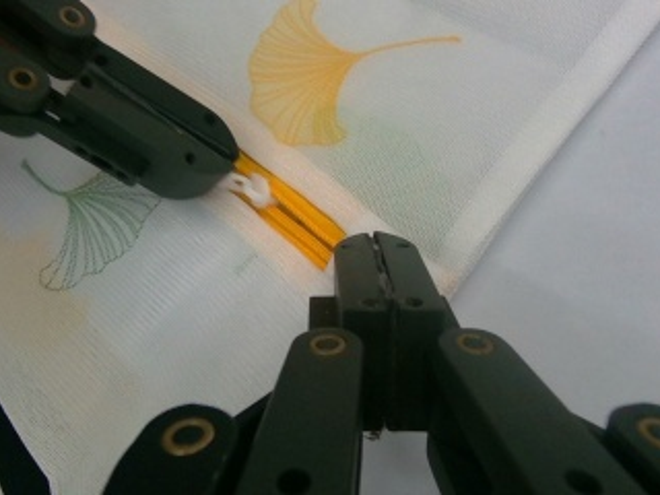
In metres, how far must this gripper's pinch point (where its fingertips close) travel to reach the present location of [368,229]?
0.014

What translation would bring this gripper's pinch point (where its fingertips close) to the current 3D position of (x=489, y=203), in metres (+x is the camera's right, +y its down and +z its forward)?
(0.032, -0.018, 0.004)

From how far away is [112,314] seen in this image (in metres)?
0.127

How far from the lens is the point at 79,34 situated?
0.103m

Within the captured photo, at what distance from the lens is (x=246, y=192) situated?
128 millimetres

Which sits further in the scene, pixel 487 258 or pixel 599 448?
pixel 487 258

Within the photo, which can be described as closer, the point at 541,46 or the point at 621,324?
the point at 621,324

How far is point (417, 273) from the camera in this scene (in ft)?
0.266

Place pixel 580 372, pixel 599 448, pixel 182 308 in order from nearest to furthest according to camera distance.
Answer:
pixel 599 448, pixel 580 372, pixel 182 308

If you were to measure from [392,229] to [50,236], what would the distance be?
0.104 meters

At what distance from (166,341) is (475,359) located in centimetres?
8.8

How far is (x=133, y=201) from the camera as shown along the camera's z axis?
0.135 meters

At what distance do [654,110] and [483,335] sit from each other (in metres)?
0.091

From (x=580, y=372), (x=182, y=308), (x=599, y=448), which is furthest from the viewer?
(x=182, y=308)

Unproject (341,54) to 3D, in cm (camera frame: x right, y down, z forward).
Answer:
(0.4, -5.9, 13.6)

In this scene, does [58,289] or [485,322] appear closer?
[485,322]

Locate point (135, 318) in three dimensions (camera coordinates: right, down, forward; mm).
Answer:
(-54, 20, 125)

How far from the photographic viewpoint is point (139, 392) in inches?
4.70

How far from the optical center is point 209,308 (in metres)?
0.122

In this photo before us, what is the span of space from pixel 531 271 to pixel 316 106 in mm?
75

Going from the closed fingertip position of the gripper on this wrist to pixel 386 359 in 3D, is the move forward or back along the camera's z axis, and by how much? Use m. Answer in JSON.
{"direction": "back", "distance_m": 0.039}

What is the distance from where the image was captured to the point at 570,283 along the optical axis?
0.108m

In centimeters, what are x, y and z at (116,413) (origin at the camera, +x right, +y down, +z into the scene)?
(-5.7, 4.4, 11.9)

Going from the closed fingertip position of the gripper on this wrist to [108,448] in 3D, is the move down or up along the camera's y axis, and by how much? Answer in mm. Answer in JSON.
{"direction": "down", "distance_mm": 46}

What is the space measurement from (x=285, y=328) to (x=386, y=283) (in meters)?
0.045

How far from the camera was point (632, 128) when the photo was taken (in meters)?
0.115

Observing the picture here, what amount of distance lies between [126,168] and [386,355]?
7.6cm
